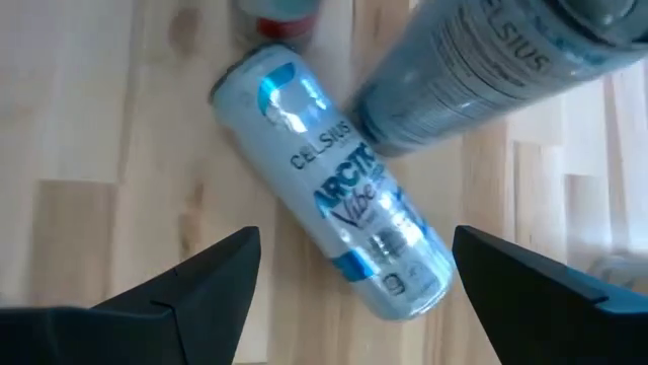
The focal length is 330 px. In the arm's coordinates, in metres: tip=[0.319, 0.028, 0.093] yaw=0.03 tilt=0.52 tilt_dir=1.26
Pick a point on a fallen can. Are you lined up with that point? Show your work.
Fallen can: at (334, 219)
Going straight down, the gripper lands at: (330, 234)
Error right in the picture ~ 0.002 m
Error up in the picture ~ 0.008 m
Picture right, in the arm's axes = (cos(yaw), sin(yaw)) = (cos(0.03), sin(0.03)) = (1.000, 0.030)
Picture up, in the arm's axes = (-sin(yaw), cos(yaw)) = (-0.030, 1.000)
Move = error right * picture right + error up * picture up = 0.002 * (1.000, 0.030) + 0.008 * (-0.030, 1.000) = (0.002, 0.008) m
New position = tip + move = (0.319, 0.028) + (0.002, 0.008) = (0.321, 0.036) m
Distance to move = sqrt(0.002**2 + 0.008**2) = 0.008 m
Lined up (within 0.02 m)? 0.008 < 0.02, so yes
